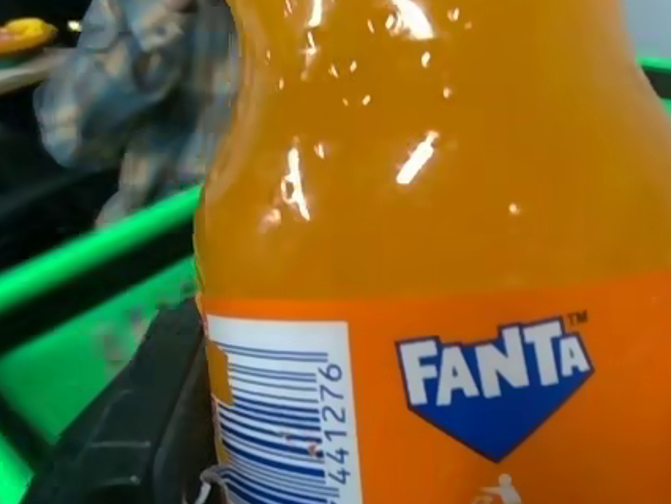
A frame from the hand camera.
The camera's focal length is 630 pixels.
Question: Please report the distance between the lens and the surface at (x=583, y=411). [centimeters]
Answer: roughly 5.9cm

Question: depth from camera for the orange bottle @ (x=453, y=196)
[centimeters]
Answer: roughly 6.0cm

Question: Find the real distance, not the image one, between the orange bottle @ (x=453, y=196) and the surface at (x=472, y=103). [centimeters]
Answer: roughly 1.0cm

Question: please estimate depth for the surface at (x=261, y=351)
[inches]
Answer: roughly 2.5in

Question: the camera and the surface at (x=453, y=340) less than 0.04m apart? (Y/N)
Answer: N

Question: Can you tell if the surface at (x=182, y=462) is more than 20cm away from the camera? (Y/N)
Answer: N

